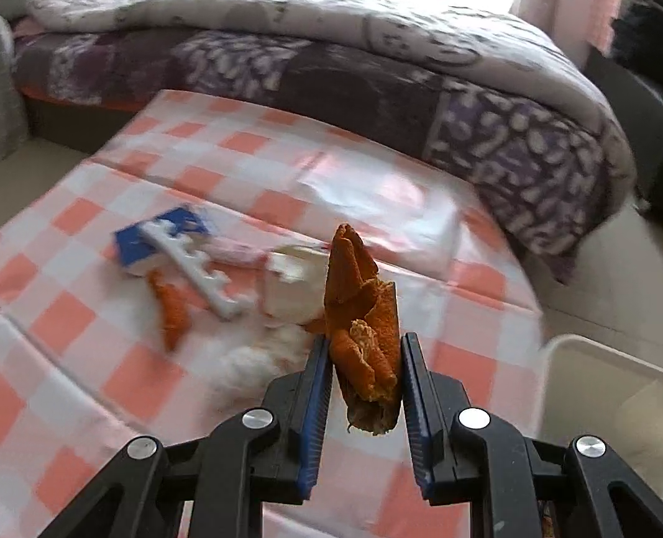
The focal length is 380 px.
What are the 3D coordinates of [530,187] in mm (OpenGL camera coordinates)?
(284, 117, -488)

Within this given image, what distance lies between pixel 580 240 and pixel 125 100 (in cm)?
94.5

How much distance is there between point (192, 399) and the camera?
0.263 m

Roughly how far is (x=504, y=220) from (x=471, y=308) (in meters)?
0.263

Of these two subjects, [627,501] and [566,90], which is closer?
[627,501]

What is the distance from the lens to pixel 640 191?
0.960 metres

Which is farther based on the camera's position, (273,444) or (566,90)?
(566,90)

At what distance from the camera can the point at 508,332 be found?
32.0 cm

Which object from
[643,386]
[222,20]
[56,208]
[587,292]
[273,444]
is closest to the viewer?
[273,444]

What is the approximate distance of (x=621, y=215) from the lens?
96.7 centimetres

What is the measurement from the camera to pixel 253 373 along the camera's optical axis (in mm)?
258

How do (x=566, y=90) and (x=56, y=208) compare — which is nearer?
(x=56, y=208)

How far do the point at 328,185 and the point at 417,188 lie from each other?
11.5cm

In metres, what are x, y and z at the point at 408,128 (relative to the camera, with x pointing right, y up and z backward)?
(0.113, 0.211, -0.537)

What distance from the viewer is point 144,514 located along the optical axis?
5.1cm

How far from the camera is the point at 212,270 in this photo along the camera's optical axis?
333 millimetres

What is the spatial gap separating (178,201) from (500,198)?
0.443 metres

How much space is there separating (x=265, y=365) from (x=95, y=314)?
7.03 inches

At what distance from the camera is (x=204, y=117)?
56.4cm

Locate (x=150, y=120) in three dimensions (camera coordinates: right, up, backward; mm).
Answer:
(-315, 248, -570)

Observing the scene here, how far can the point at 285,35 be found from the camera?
24.71 inches

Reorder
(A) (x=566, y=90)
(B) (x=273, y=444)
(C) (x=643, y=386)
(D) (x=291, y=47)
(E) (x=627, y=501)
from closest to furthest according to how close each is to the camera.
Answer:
(E) (x=627, y=501) → (B) (x=273, y=444) → (C) (x=643, y=386) → (A) (x=566, y=90) → (D) (x=291, y=47)

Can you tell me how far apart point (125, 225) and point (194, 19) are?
593mm
